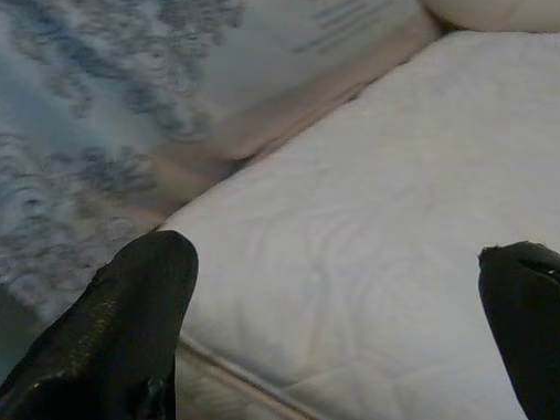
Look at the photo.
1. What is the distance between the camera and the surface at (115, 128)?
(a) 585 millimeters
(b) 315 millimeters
(a)
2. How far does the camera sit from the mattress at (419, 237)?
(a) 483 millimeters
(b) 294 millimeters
(a)
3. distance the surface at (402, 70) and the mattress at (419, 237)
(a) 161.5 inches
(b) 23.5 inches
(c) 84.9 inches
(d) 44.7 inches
(b)
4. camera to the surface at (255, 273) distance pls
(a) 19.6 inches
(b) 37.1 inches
(a)
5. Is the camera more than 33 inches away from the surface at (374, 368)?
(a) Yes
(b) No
(b)
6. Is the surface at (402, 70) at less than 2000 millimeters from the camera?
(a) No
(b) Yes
(b)
